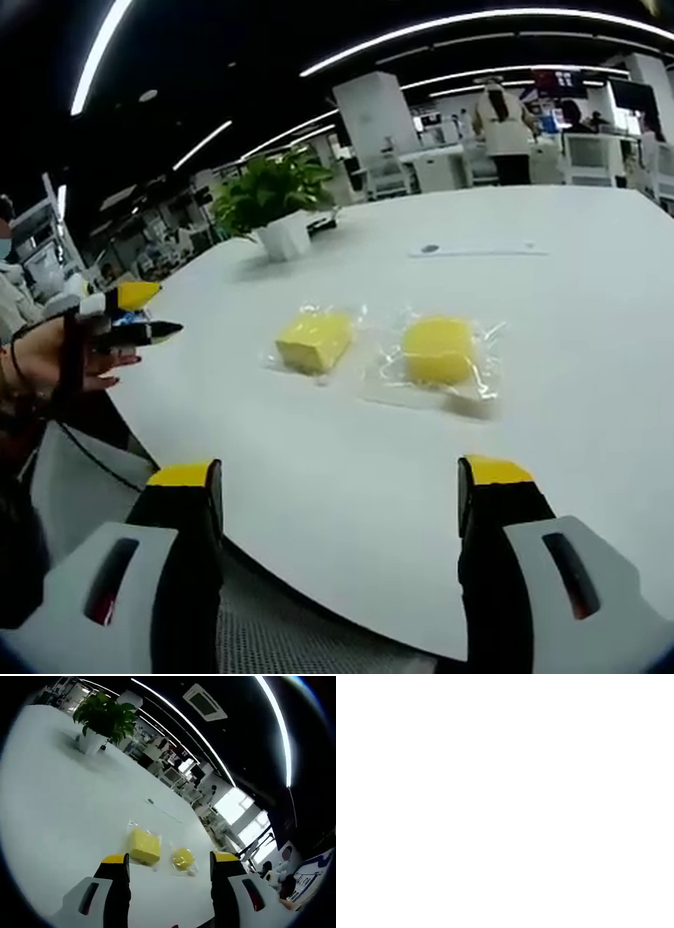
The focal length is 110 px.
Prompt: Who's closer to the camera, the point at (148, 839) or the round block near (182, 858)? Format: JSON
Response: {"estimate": "point at (148, 839)"}

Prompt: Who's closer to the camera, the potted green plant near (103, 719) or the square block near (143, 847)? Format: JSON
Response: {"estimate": "square block"}

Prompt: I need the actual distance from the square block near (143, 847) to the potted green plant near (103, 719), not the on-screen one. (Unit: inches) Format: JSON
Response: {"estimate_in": 21.0}

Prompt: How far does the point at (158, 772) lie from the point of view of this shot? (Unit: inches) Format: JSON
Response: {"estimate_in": 121.7}

